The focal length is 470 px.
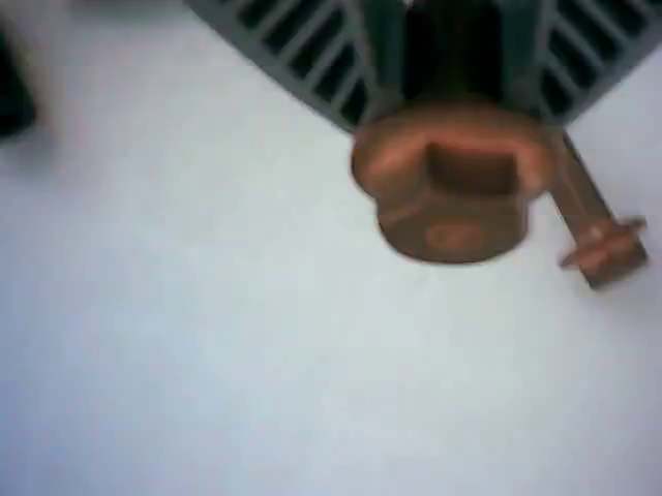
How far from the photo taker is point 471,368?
24.8 centimetres

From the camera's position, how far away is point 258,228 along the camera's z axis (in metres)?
0.23

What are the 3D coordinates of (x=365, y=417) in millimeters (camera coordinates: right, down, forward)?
(24, 91, 243)

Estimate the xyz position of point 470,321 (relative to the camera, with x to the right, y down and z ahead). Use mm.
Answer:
(78, 42, 246)

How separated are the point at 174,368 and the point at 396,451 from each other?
0.12 metres

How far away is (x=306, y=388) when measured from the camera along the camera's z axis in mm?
237

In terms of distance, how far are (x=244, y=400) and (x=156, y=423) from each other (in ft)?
0.14

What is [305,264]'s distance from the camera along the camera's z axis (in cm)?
23.0

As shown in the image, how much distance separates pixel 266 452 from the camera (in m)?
0.24

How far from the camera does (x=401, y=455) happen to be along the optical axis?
248 millimetres

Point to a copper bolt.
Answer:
[450, 190]

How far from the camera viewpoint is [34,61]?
0.20 meters

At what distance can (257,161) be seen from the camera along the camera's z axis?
0.22 meters

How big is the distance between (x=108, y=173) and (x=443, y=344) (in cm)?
18.4

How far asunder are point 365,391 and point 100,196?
159 mm
